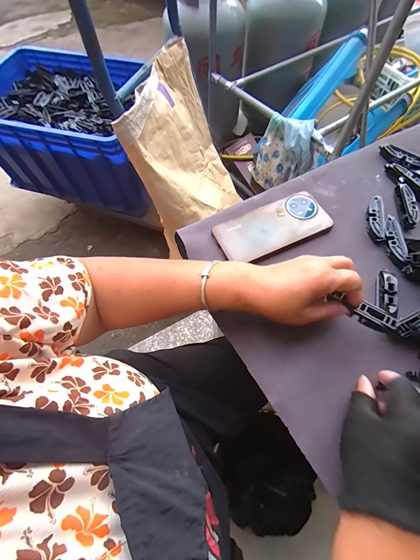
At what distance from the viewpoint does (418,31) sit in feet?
3.712

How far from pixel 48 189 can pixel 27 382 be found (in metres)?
1.064

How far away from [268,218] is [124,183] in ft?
2.139

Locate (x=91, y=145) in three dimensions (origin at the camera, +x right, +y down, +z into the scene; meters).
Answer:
(-0.332, -0.378, 0.756)

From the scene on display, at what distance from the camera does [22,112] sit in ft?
2.911

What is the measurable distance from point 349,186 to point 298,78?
1066mm

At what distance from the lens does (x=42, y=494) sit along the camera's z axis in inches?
6.22

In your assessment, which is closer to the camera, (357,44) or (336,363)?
(336,363)

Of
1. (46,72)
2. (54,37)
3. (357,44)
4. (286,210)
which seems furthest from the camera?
(54,37)

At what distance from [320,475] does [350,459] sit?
48mm

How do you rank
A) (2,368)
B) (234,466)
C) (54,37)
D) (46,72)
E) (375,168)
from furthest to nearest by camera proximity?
(54,37) > (46,72) > (234,466) > (375,168) > (2,368)

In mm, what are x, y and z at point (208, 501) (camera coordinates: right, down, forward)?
(-2, 245, 297)

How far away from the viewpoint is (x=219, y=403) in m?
0.435

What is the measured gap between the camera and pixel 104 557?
6.55 inches

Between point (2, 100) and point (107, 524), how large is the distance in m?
1.278

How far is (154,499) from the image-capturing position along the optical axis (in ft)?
0.655

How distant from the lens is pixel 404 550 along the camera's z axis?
19.5 cm

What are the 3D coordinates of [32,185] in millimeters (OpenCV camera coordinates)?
(-687, -365, 1039)

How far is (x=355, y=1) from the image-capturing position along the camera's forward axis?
1115mm

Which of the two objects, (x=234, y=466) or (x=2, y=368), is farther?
(x=234, y=466)

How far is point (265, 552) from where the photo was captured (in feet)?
1.852

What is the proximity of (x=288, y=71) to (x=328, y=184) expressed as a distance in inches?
38.49

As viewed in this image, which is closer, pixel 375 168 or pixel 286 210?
pixel 286 210
